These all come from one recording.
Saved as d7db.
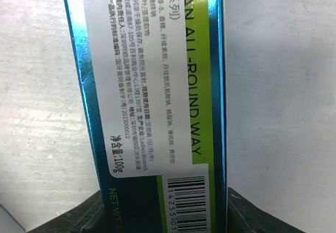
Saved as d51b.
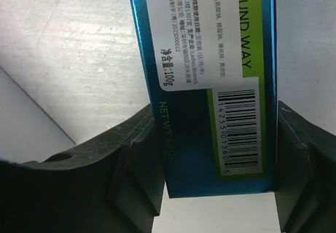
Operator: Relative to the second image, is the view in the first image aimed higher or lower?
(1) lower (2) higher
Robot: (2) higher
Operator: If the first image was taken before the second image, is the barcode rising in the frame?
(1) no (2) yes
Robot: (2) yes
